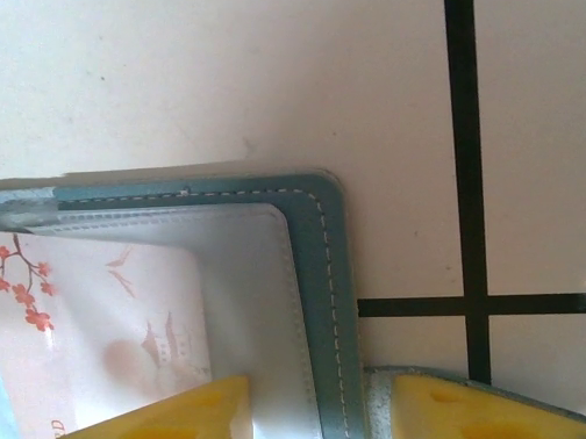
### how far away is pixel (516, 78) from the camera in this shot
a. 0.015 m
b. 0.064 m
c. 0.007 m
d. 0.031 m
b

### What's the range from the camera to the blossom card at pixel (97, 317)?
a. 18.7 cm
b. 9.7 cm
b

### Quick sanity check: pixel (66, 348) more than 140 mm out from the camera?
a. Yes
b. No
b

